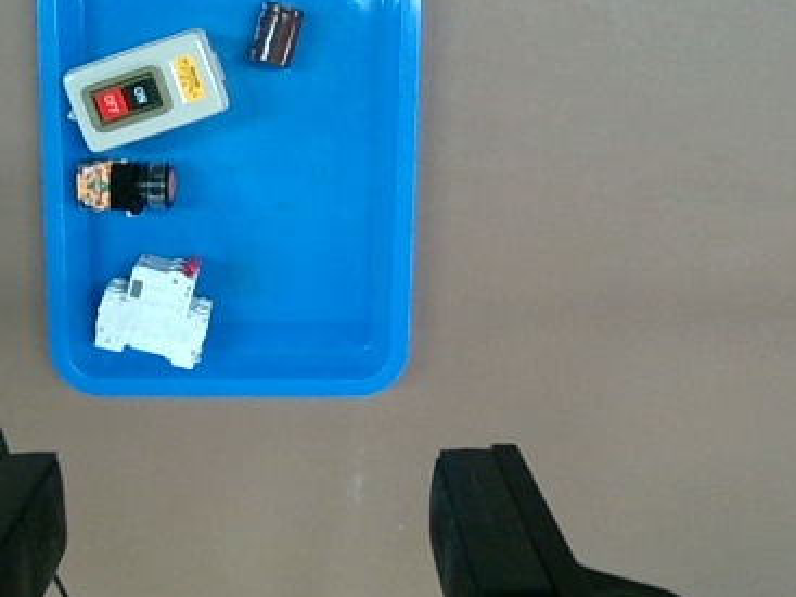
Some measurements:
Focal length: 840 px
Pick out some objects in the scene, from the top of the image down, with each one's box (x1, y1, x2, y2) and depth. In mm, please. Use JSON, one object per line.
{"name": "black cylindrical capacitor", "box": [249, 2, 304, 67], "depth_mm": 584}
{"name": "white circuit breaker", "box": [95, 254, 213, 369], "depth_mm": 604}

